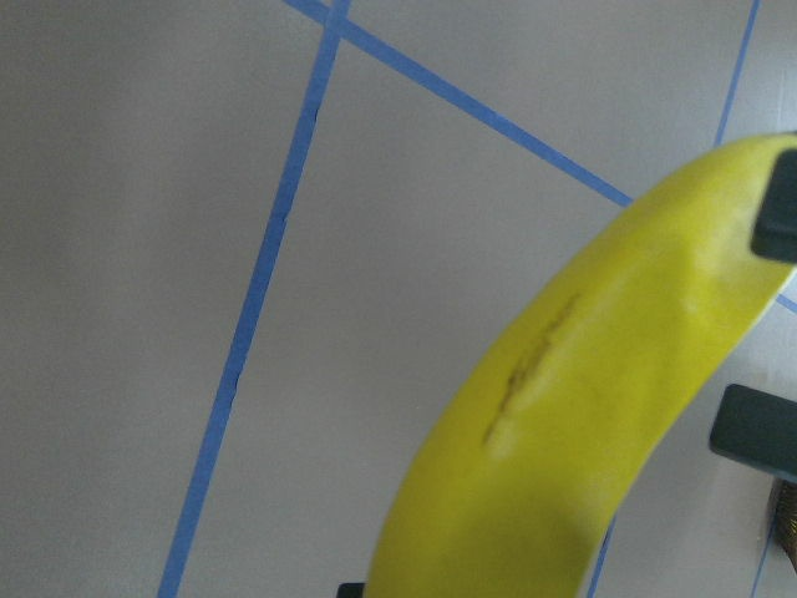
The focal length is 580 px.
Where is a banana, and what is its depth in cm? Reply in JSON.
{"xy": [518, 480], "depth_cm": 11.2}
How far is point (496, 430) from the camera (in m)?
0.112
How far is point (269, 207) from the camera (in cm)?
29.4
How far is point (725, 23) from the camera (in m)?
0.511
